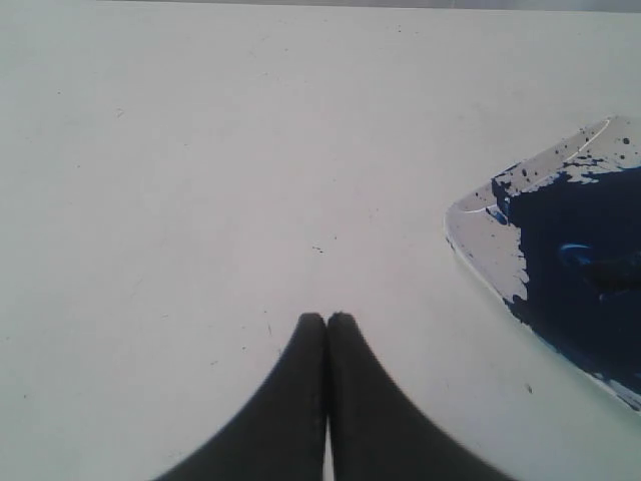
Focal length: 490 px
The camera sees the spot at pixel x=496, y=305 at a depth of 28.7 cm.
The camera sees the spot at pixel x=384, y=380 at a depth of 8.6 cm.
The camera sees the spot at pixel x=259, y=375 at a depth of 25.7 cm.
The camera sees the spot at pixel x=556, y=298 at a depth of 28.3 cm.
